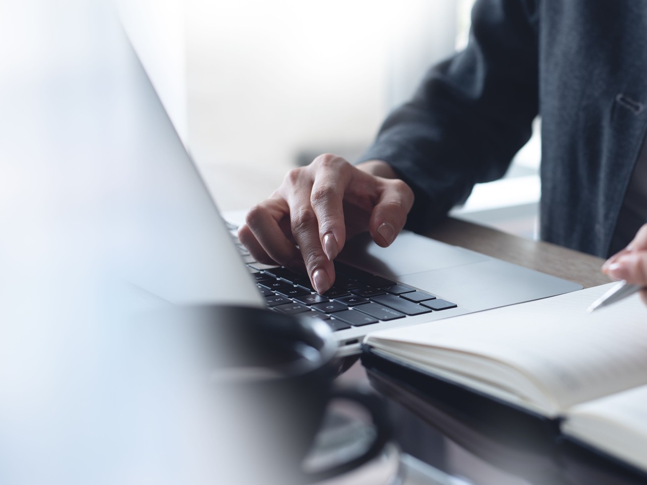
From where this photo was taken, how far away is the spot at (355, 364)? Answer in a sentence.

The spot at (355, 364) appears at a camera distance of 551 mm.

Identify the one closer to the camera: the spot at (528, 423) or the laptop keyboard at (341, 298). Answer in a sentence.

Of the laptop keyboard at (341, 298) and the spot at (528, 423), the one nearer the lens is the spot at (528, 423).

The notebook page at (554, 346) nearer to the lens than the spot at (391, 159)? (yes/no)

Yes

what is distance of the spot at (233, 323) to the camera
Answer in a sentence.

From the viewpoint of this photo, the spot at (233, 323) is 418 mm away.

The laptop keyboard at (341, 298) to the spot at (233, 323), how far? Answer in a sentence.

The distance of the laptop keyboard at (341, 298) from the spot at (233, 323) is about 219 mm.

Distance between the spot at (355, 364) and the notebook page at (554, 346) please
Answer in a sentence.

The real-world distance between the spot at (355, 364) and the notebook page at (554, 346) is approximately 108 mm.

